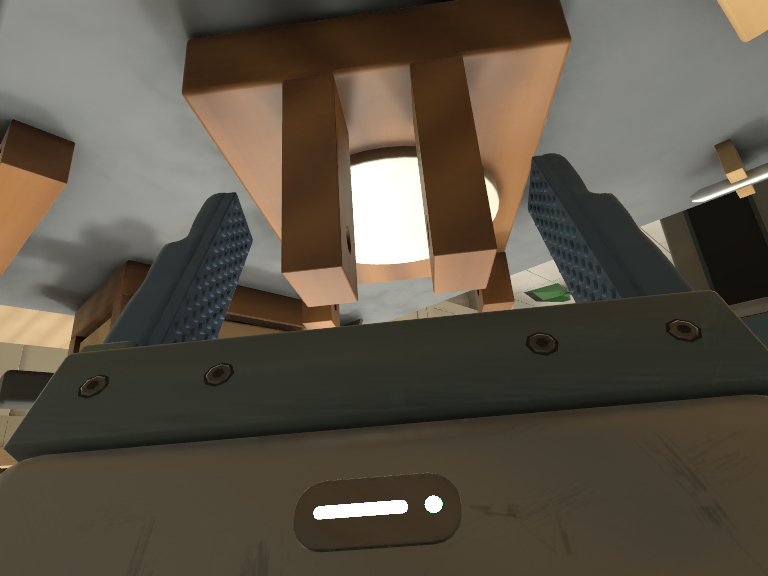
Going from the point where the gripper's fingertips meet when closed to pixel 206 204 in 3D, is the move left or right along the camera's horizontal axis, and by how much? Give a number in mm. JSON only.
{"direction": "left", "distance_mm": 57}

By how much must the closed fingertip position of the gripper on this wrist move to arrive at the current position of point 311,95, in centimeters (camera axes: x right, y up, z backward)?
(-2.5, 3.7, -0.2)

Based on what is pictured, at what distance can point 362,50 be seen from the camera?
16.9 cm

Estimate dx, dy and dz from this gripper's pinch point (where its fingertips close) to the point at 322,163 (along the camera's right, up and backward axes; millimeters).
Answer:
(-20, 10, 8)

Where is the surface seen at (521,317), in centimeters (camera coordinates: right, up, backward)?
(2.2, -0.5, -7.6)

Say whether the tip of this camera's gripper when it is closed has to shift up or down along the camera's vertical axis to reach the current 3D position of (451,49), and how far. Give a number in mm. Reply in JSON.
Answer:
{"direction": "up", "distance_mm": 53}

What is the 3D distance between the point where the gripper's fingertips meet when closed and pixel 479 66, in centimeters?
6.0

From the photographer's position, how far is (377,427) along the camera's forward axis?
0.211ft

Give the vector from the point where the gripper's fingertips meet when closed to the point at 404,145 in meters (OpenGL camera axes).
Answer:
(0.009, 0.032, -0.045)

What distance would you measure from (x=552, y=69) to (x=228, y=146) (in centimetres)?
13.1

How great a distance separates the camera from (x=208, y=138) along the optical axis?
0.233 metres

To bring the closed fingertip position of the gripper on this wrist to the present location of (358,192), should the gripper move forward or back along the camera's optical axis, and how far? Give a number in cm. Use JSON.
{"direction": "forward", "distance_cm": 6.6}

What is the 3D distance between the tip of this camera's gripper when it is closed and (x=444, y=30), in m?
0.066

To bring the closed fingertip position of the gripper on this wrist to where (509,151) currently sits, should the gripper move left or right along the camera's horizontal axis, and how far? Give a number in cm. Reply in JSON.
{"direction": "right", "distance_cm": 5.7}

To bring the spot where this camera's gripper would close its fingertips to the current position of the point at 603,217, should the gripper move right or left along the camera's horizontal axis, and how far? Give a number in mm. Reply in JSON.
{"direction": "right", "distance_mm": 55}

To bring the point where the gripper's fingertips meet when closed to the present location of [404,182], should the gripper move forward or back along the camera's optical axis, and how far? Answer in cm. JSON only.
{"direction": "forward", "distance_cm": 6.1}

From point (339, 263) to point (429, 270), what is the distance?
0.667ft

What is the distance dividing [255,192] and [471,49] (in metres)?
0.121

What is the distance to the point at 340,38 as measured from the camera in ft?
0.564

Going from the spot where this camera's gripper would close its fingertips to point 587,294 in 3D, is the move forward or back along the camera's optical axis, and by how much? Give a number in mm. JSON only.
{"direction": "back", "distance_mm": 46}
